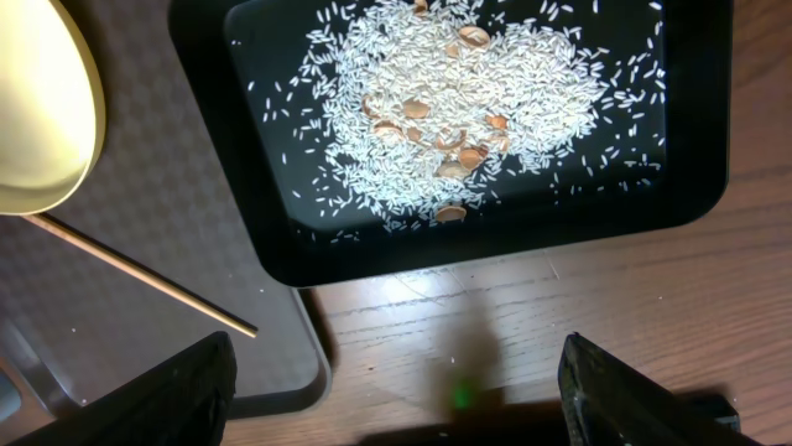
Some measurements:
the depth at the black tray @ (542, 218)? Tell me briefly.
260 millimetres.

What distance lies between the yellow plate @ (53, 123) and the tips of the gripper? Tell me briefly.
Estimated at 329 millimetres.

how far left or right do the fingers have to go to be in line with the black tray @ (542, 218)
Tell me briefly.
Around 96 millimetres right.

